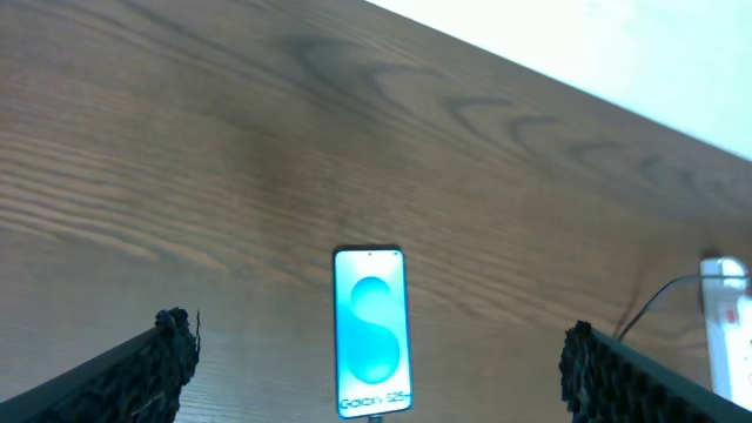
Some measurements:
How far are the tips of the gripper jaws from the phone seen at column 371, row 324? About 291 millimetres
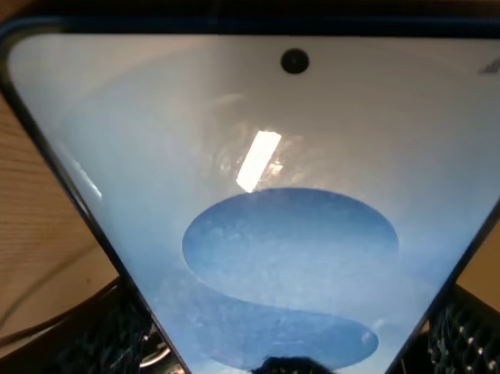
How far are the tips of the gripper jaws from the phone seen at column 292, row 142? About 55 millimetres
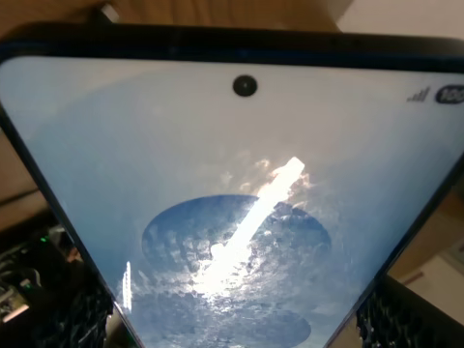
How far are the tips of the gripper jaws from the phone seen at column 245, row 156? About 54 millimetres
